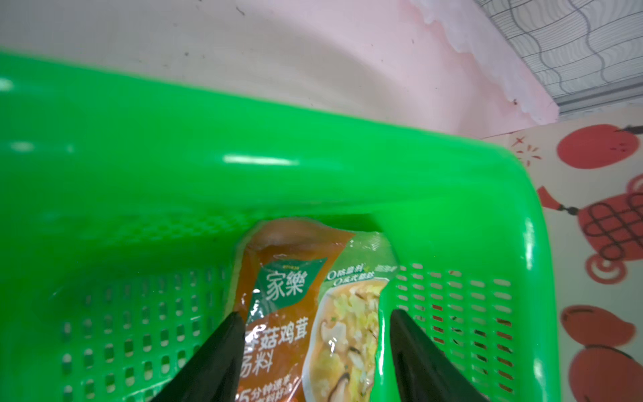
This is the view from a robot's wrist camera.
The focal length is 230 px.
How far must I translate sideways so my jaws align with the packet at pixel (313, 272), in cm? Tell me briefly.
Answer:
0.2cm to the left to line up with the packet.
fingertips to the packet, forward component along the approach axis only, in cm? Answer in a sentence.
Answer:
I'd say 2.9cm.
